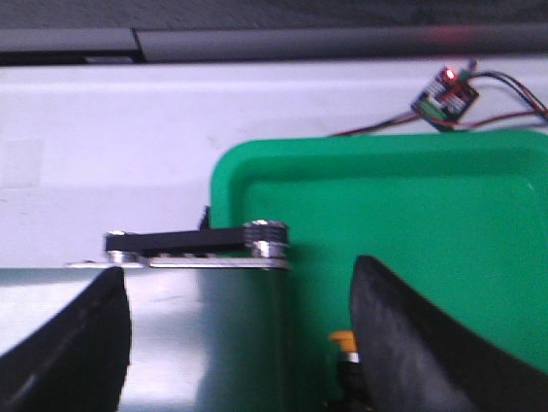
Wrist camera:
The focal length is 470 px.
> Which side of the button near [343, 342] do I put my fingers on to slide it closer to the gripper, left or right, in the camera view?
Right
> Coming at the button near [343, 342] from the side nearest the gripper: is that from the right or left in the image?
Left
